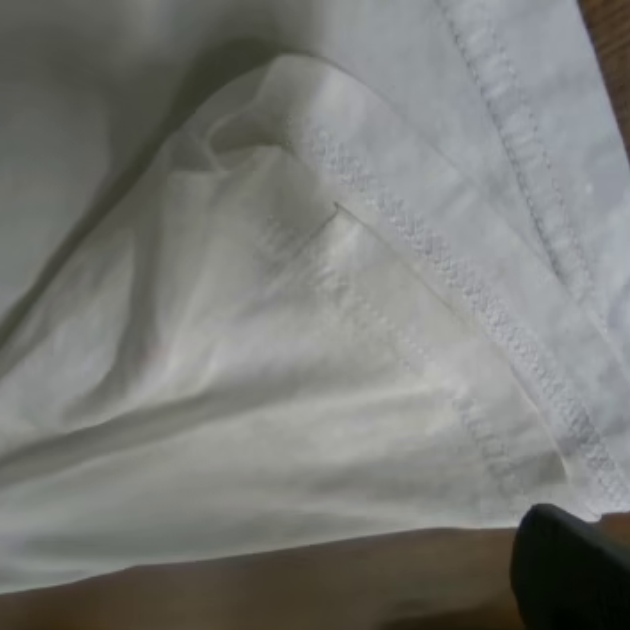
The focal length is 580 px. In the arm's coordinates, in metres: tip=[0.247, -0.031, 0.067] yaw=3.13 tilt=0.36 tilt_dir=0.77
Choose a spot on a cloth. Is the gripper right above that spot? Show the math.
Cloth: at (330, 349)
Where the gripper would land: (322, 278)
Gap right in the picture: about 0.004 m
Gap up in the picture: about -0.024 m
Picture right, in the arm's axes = (cos(yaw), sin(yaw)) = (cos(3.13), sin(3.13)) = (-1.000, 0.012)
Picture up, in the arm's axes = (-sin(yaw), cos(yaw)) = (-0.012, -1.000)
Move = gap right * picture right + gap up * picture up = 0.004 * (-1.000, 0.012) + (-0.024) * (-0.012, -1.000) = (-0.004, 0.024) m
New position = tip + move = (0.247, -0.031) + (-0.004, 0.024) = (0.243, -0.007) m
Distance to move = sqrt((-0.004)^2 + 0.024^2) = 0.024 m
Lined up (within 0.02 m)? 0.024 >= 0.02, so no
